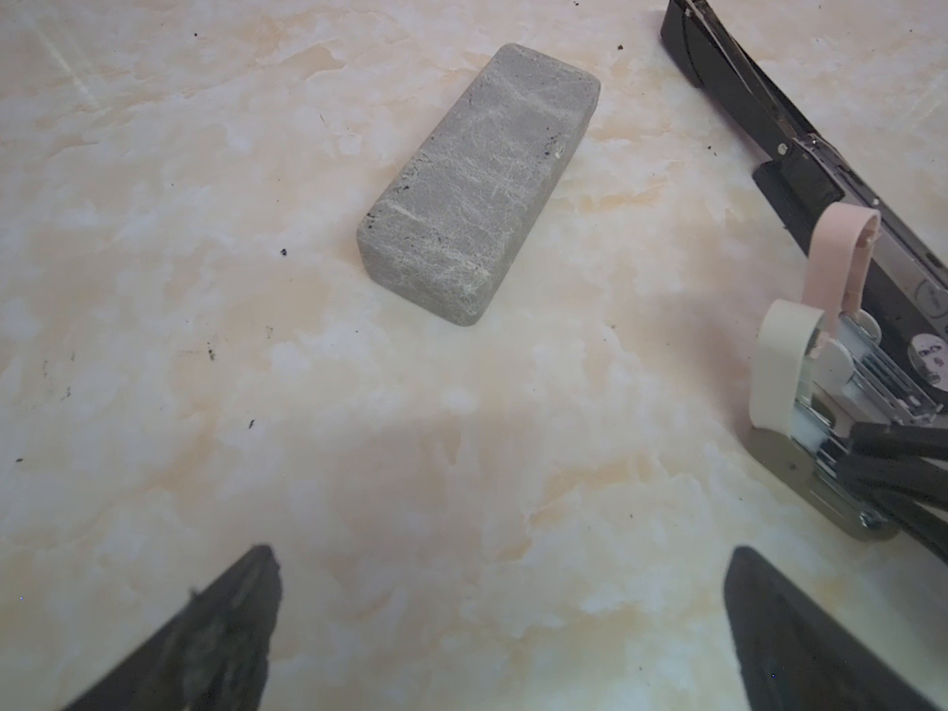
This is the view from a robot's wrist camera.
Q1. In the camera image, which way does the gripper travel when it goes straight from the stapler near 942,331 over to the grey speckled block near 443,231: right or left?
A1. left

Q2. To centre the stapler in a zoomed-in view, which direction should the image itself be dragged, left or right?
A2. left

